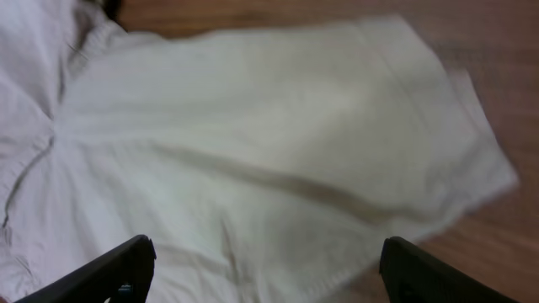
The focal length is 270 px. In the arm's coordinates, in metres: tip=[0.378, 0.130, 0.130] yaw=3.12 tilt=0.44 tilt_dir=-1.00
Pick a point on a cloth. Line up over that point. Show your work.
Cloth: at (270, 146)
Where the gripper would land: (311, 181)
Error right in the picture ≈ -0.036 m
Error up in the picture ≈ 0.028 m
Picture right, in the arm's axes = (cos(yaw), sin(yaw)) = (cos(3.12), sin(3.12)) = (-1.000, 0.022)
Picture up, in the arm's axes = (-sin(yaw), cos(yaw)) = (-0.022, -1.000)
Move = error right × picture right + error up × picture up = -0.036 × (-1.000, 0.022) + 0.028 × (-0.022, -1.000) = (0.035, -0.029) m
Goal = tip + move = (0.378, 0.130) + (0.035, -0.029) = (0.413, 0.101) m
Length of the move = √(0.035² + (-0.029)²) = 0.045 m
Lined up already (within 0.02 m)? 0.045 ≥ 0.02, so no
